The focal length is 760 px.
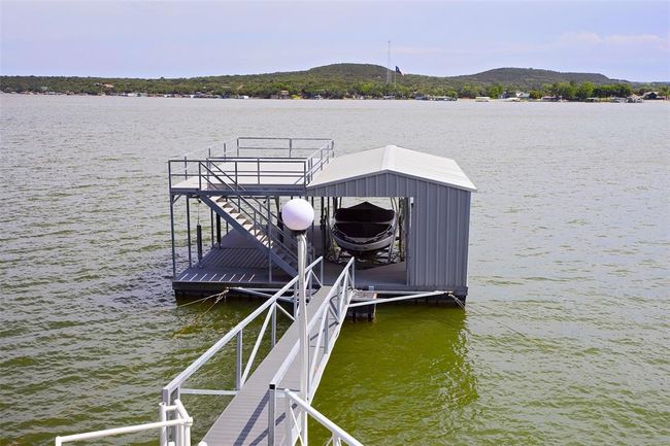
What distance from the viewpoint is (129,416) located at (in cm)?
1406

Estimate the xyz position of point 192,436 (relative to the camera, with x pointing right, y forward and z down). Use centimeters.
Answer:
(-246, 1305, 367)

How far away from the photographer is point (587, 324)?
19625 mm

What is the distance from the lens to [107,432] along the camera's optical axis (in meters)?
8.07

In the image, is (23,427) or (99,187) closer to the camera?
(23,427)

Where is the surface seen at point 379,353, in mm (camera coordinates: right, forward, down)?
(1021, 17266, 2980)

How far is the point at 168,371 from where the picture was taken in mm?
16141

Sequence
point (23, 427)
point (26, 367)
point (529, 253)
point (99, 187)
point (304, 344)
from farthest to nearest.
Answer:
point (99, 187), point (529, 253), point (26, 367), point (23, 427), point (304, 344)

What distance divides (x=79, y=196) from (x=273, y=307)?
2611 centimetres

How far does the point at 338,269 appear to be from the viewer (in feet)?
69.4

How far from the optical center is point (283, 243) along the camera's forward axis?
70.8ft

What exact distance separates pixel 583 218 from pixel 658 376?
1826 centimetres

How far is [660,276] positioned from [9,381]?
1914 centimetres

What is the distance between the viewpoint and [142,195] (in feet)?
127

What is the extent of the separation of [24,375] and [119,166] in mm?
36492

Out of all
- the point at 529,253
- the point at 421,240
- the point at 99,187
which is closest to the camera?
the point at 421,240

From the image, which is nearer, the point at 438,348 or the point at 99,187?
the point at 438,348

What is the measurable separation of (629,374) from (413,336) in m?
4.89

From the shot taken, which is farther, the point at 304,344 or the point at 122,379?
the point at 122,379

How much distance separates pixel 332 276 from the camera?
20.3 metres

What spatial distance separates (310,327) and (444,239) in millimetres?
7660

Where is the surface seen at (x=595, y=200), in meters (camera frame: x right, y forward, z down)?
(13.44, 39.16, -1.17)

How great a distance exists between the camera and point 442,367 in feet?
55.0
